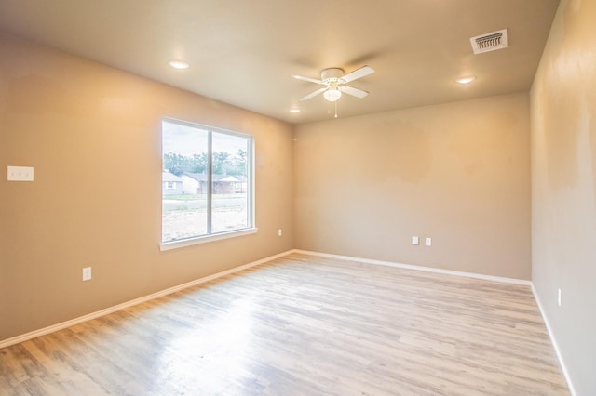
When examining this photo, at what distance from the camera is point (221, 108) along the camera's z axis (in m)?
4.45

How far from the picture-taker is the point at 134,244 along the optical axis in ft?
11.2

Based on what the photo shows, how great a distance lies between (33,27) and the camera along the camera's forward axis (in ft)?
7.83

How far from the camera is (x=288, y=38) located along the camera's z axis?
2.58 m

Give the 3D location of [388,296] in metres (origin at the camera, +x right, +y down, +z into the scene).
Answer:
(1.06, 1.14, 3.59)

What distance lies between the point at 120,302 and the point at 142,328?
0.68 meters

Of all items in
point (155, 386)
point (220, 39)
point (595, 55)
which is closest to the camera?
point (595, 55)

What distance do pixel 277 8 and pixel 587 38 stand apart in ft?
5.93

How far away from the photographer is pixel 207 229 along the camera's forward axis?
4387mm

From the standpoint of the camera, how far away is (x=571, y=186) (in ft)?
6.33

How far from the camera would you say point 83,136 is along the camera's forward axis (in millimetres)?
2959

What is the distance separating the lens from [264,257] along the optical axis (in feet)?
17.5

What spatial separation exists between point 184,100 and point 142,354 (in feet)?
9.56

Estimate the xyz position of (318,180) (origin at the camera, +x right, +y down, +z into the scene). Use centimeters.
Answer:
(39, -32, 571)

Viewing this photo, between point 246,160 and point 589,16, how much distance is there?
4.26 meters

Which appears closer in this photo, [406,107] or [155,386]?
[155,386]

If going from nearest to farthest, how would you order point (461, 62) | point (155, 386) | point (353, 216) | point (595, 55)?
point (595, 55), point (155, 386), point (461, 62), point (353, 216)

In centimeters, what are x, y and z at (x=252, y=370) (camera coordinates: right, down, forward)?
(-31, 120, 214)

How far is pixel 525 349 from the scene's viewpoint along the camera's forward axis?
7.85ft

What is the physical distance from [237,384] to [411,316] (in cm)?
182

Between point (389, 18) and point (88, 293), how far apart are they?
3597mm

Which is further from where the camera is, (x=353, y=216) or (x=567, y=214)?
(x=353, y=216)

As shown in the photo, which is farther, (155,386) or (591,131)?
(155,386)
